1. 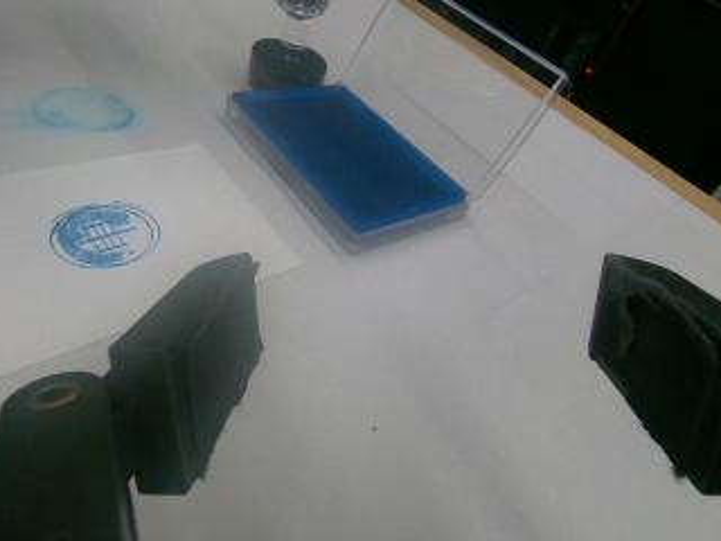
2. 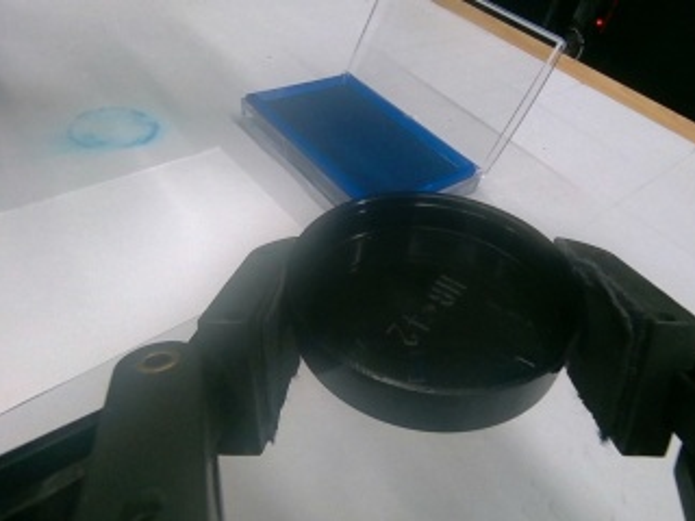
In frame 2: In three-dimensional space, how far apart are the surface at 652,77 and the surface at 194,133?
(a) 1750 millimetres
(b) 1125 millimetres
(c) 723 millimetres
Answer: (a)
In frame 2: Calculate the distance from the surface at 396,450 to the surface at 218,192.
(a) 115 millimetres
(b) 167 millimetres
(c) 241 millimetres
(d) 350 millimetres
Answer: (b)
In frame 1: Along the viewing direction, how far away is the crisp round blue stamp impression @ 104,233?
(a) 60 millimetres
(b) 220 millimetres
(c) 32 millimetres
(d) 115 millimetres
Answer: (b)
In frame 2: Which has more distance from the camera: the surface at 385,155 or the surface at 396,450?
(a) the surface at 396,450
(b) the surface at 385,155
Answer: (b)
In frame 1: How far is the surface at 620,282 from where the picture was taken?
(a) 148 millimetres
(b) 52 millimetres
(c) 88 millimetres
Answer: (c)
